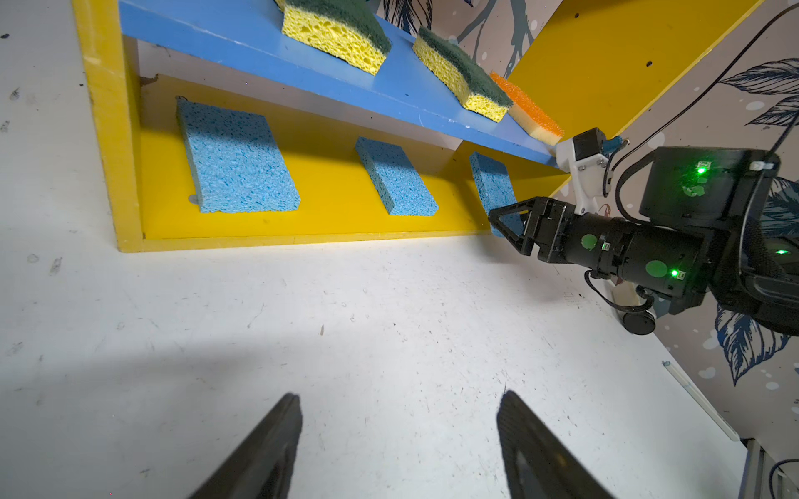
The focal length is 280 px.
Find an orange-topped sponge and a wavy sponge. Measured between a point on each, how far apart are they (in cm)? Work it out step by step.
Orange-topped sponge: pixel (539, 125), depth: about 34.6 cm
Wavy sponge: pixel (239, 172), depth: about 23.8 cm
Offset across the image: about 31.8 cm
Depth offset = 34.6 - 23.8 = 10.8 cm
Distance = sqrt(offset across the image^2 + depth offset^2) = sqrt(31.8^2 + 10.8^2) = 33.6 cm
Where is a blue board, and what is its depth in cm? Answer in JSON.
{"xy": [226, 32], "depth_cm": 12.7}
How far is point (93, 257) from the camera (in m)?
0.174
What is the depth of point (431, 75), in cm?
28.4
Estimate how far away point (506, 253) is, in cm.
45.0
